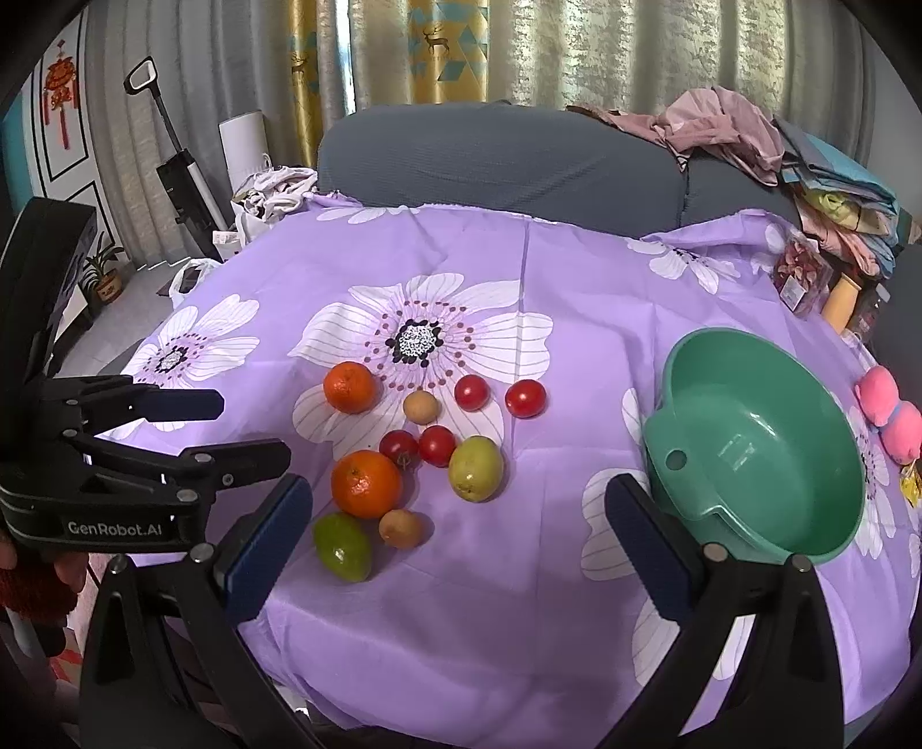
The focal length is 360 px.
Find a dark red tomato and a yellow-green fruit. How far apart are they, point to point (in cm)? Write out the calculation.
Dark red tomato: pixel (526, 398), depth: about 25.9 cm
Yellow-green fruit: pixel (475, 466), depth: about 21.1 cm
Difference across the image: about 5.5 cm
Depth difference = 25.9 - 21.1 = 4.8 cm
Total distance = sqrt(difference across the image^2 + depth difference^2) = sqrt(5.5^2 + 4.8^2) = 7.3 cm
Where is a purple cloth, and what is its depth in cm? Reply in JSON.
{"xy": [517, 630], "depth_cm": 14.5}
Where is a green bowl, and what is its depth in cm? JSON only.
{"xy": [750, 448], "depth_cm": 23.1}
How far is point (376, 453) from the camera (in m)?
0.212
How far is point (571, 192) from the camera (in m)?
0.548
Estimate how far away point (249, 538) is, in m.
0.068
